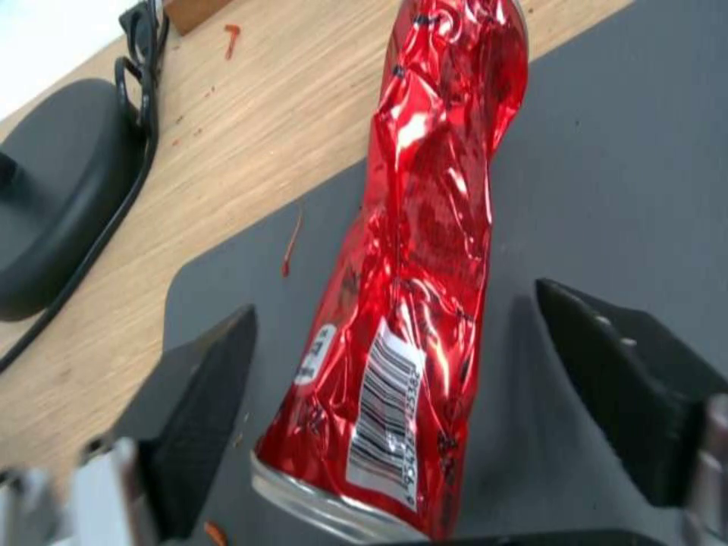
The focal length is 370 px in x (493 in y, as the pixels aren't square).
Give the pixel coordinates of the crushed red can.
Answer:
(413, 303)

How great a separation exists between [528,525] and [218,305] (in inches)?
6.41

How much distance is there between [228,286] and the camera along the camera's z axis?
0.202 metres

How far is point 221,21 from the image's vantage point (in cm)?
31.7

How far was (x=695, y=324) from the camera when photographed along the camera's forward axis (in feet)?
0.408

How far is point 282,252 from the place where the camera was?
0.197 meters

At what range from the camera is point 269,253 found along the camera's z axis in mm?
200

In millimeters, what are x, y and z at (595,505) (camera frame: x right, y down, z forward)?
(74, 55, 116)

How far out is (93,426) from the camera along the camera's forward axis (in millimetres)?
197

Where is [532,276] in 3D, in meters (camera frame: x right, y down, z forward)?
(0.070, 0.001, 0.151)

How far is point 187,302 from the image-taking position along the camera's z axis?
0.677 feet

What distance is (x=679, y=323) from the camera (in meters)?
0.126

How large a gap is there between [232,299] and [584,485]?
169mm
